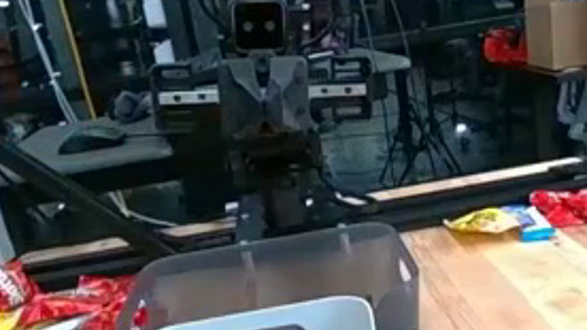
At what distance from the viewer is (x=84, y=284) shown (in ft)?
2.39

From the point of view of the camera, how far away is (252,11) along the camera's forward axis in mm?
594

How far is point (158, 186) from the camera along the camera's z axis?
50.00 inches

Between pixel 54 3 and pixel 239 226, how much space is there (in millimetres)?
3169

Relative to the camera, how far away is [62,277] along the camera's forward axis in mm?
760

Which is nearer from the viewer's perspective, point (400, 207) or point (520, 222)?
point (520, 222)

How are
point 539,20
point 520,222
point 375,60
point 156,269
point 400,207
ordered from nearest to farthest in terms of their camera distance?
point 156,269, point 375,60, point 520,222, point 400,207, point 539,20

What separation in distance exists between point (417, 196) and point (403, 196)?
0.08 meters

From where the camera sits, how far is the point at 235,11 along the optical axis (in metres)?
0.59

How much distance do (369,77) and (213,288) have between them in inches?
8.61

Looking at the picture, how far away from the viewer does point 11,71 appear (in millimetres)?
3695

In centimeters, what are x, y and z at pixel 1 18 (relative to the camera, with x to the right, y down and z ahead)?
(-144.8, -71.6, 363.3)

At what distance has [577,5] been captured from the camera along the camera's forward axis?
2.35m

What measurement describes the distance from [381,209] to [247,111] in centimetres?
31.1

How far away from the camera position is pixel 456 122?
148.84 inches

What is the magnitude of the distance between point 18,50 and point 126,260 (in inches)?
126.03

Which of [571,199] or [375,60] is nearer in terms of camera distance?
[375,60]

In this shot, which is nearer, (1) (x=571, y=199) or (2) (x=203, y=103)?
(2) (x=203, y=103)

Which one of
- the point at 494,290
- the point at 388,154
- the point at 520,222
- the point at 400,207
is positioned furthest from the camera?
the point at 388,154

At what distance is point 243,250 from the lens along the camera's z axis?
1.779 ft

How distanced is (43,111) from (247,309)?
342.6 cm

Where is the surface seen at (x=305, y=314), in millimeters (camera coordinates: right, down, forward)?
(8, 90, 411)

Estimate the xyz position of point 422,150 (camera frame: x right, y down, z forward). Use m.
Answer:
(0.717, -0.076, 3.814)
